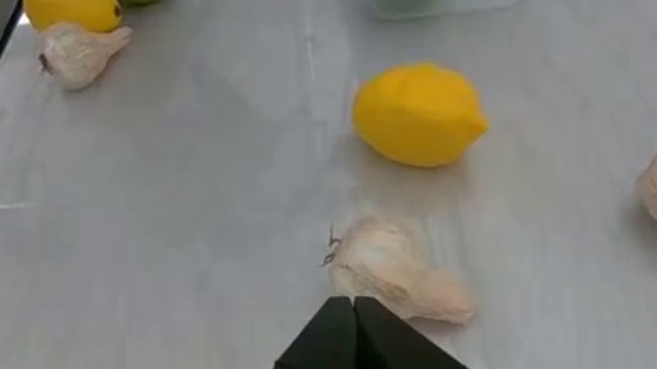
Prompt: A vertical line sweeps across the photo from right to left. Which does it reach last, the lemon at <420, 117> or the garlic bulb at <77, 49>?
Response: The garlic bulb.

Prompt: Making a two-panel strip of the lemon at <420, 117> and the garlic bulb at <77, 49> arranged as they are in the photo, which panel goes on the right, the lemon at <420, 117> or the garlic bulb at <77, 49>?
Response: The lemon.

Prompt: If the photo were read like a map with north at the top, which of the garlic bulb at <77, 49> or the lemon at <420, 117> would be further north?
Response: The garlic bulb.

